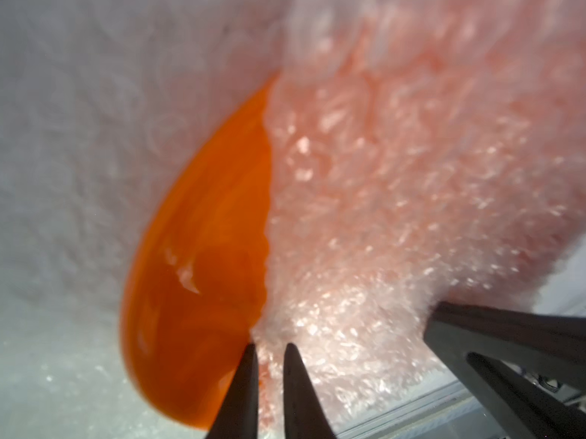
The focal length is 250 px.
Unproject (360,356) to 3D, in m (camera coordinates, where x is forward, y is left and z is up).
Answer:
(0.126, -0.032, -0.062)

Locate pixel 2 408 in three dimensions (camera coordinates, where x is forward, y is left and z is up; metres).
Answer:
(0.088, 0.109, -0.066)

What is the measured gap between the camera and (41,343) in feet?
0.258

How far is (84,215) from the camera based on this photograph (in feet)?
0.200

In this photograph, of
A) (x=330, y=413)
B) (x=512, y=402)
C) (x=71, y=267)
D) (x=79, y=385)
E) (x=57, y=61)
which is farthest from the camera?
(x=330, y=413)

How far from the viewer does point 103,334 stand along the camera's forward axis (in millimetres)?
83

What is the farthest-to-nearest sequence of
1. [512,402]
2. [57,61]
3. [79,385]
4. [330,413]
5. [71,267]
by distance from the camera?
[330,413]
[512,402]
[79,385]
[71,267]
[57,61]

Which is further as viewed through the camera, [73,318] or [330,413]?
[330,413]

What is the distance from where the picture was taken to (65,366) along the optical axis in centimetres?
8.6

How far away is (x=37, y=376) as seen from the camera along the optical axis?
0.085 m

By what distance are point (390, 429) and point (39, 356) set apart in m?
0.314

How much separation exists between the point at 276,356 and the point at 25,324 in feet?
0.282

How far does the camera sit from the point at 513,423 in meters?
0.112

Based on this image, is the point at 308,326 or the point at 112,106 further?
the point at 308,326

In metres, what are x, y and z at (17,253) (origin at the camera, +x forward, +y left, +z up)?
(0.061, 0.072, -0.008)

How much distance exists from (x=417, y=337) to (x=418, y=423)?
0.236 meters

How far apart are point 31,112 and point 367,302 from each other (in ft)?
0.377

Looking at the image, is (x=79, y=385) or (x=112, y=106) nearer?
(x=112, y=106)

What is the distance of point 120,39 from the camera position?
4.6 cm

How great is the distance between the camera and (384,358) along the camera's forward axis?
0.134 m

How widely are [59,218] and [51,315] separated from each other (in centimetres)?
3.6

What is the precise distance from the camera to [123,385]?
97 millimetres
